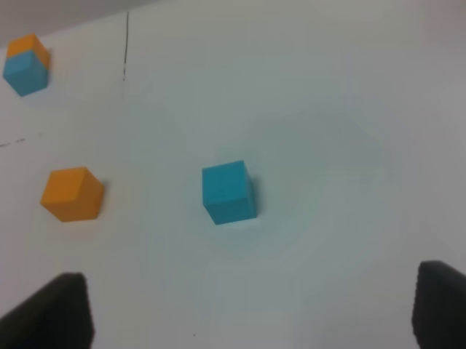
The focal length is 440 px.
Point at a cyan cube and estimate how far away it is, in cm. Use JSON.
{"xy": [229, 190], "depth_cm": 36.6}
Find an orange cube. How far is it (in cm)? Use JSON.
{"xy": [71, 193], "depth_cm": 41.7}
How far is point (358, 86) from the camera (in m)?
0.46
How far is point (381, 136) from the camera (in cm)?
41.5
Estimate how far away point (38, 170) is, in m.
0.48
